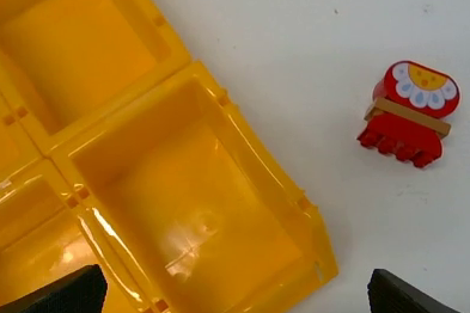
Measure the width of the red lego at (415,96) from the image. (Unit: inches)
Best guess: 2.5 inches.
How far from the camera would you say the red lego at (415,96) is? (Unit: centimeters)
37.0 centimeters or so.
